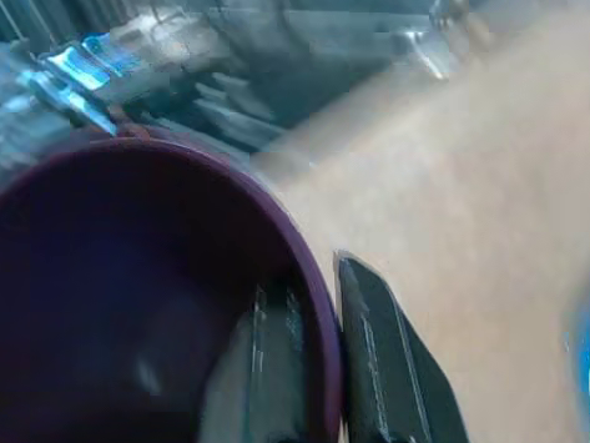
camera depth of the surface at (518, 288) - 310 mm
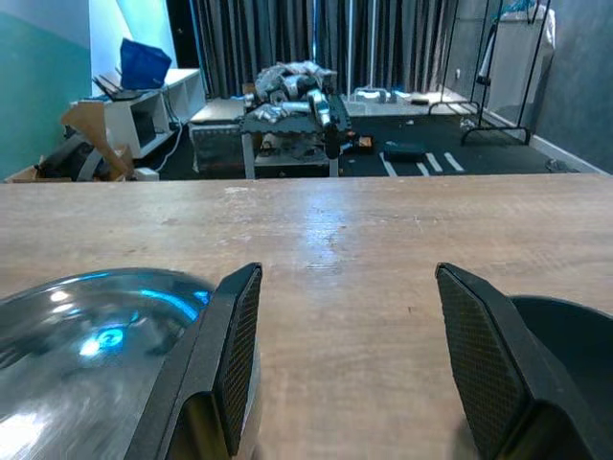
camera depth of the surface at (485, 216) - 439 mm
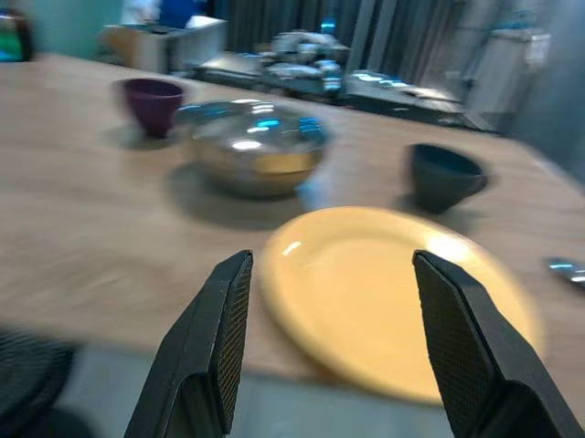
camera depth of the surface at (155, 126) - 466 mm
